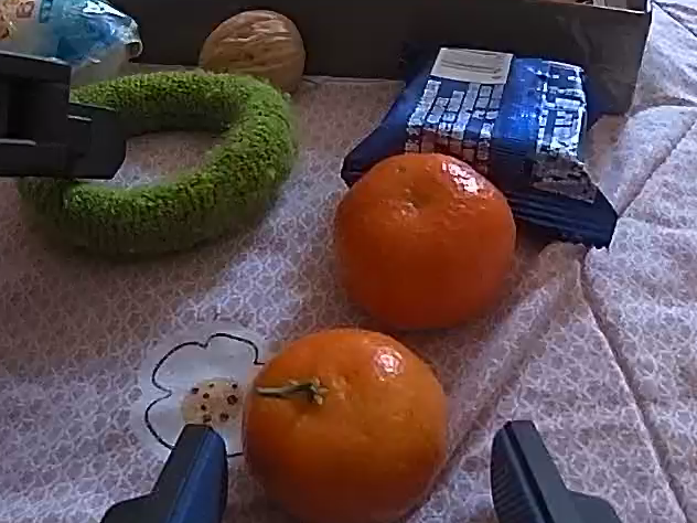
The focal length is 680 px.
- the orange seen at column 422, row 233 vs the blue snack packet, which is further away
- the blue snack packet
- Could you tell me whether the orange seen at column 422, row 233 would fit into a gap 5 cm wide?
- yes
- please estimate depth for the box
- 21.4 cm
